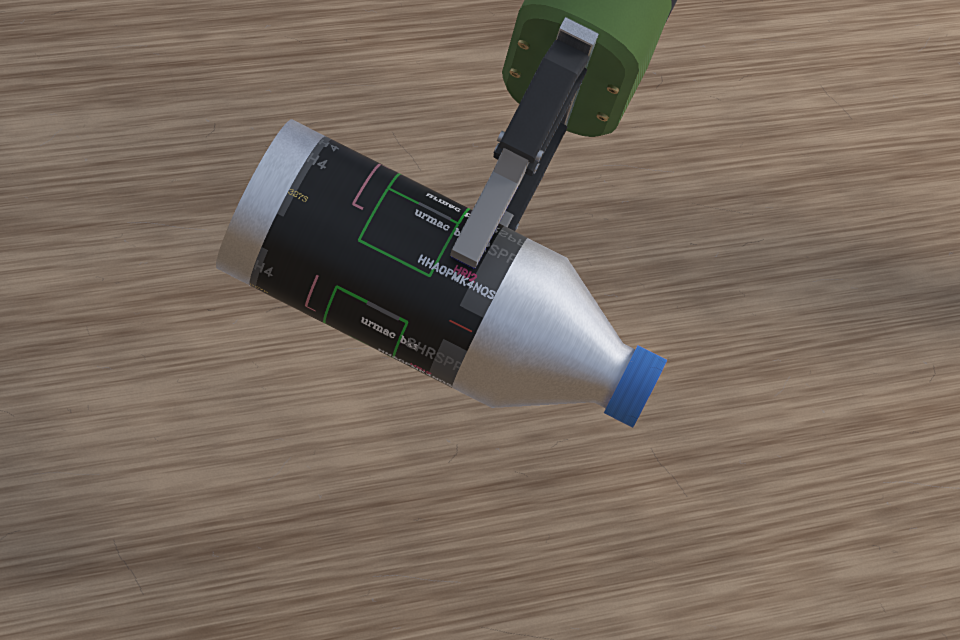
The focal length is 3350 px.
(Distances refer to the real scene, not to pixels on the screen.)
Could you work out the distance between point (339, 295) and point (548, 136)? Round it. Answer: around 0.1 meters
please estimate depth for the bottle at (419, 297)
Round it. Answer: around 1.3 meters
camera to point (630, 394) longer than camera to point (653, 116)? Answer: no
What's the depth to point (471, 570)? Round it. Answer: around 1.4 meters
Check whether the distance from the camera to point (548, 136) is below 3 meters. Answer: yes
